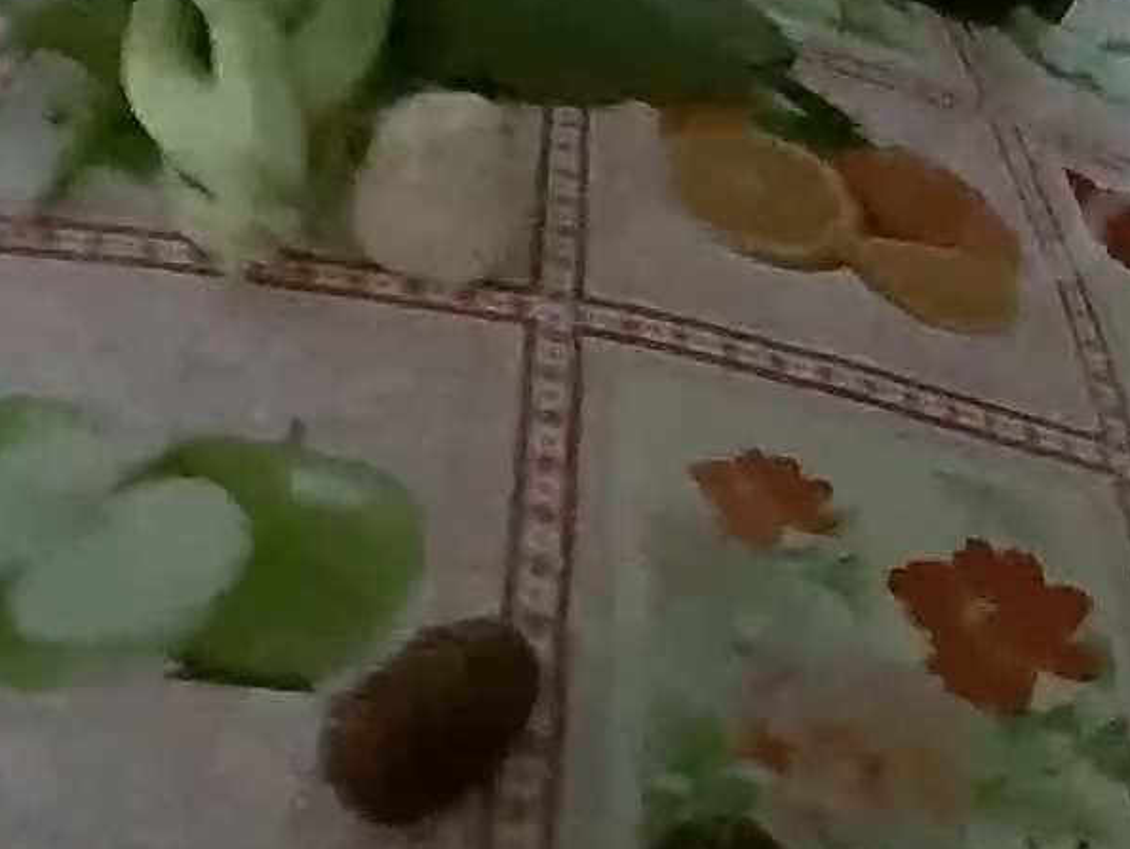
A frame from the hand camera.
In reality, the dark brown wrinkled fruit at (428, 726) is 1.8cm wide.
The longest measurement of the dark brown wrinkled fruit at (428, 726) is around 2.9cm.
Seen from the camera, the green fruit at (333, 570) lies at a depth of 16.1cm.
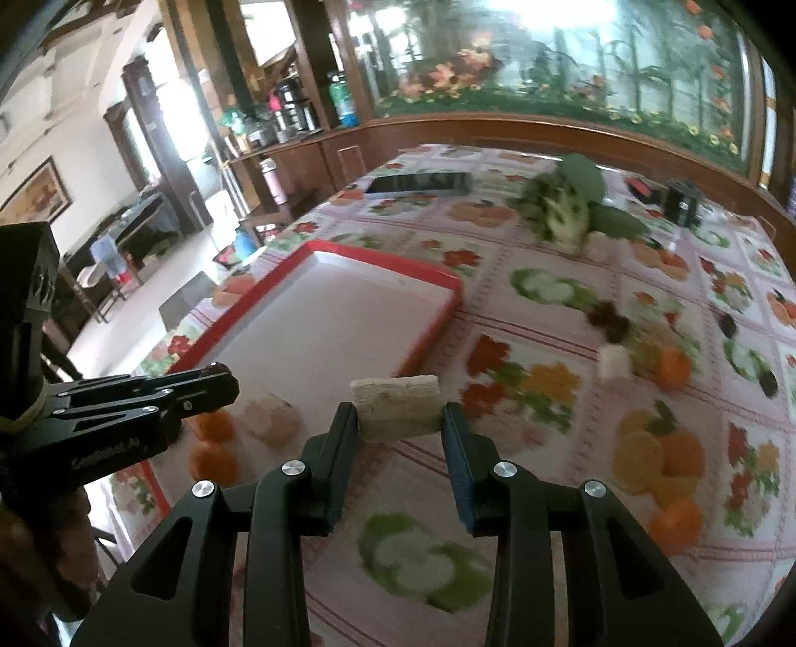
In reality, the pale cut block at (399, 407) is 3.3cm wide.
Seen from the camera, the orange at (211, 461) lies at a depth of 17.2cm.
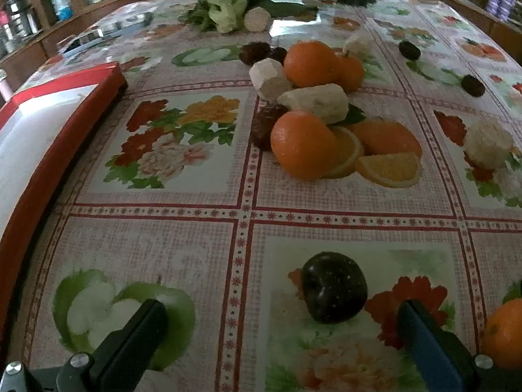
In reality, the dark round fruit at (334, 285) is 2.4cm wide.
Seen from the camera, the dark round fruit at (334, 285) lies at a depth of 9.7cm.
